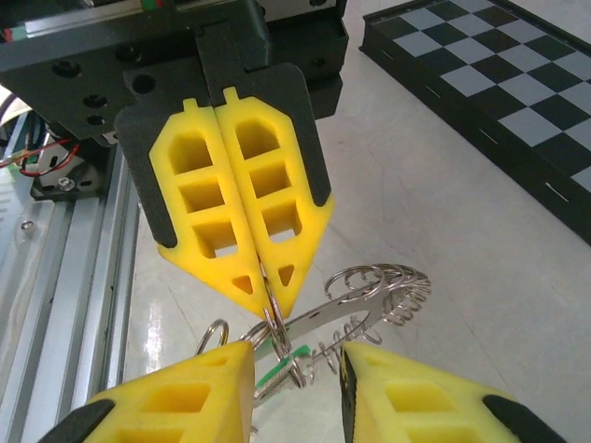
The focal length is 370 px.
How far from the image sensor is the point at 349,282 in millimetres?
293

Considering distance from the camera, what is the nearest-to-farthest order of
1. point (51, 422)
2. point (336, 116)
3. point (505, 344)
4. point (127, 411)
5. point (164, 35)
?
1. point (127, 411)
2. point (164, 35)
3. point (51, 422)
4. point (505, 344)
5. point (336, 116)

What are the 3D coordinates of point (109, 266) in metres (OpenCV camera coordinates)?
(-0.155, 0.038, 0.304)

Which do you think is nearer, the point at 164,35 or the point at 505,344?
the point at 164,35

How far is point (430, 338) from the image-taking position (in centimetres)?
26.8

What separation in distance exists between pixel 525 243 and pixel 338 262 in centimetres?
16.1

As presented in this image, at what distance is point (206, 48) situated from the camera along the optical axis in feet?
0.323

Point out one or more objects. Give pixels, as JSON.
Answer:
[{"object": "silvery keyring", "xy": [371, 300]}, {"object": "green-headed key", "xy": [276, 369]}]

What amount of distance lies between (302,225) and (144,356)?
0.706 feet

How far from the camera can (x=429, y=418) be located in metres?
0.059

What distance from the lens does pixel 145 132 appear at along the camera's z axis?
9.7cm

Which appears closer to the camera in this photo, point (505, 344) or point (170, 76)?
point (170, 76)

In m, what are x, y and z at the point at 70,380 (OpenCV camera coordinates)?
(-0.158, 0.112, 0.253)

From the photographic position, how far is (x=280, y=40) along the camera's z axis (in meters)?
0.126

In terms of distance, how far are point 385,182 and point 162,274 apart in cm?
21.7

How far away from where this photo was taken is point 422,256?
0.306 m

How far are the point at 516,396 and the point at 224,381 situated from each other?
0.833 feet

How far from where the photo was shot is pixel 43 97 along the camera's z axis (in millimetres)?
103
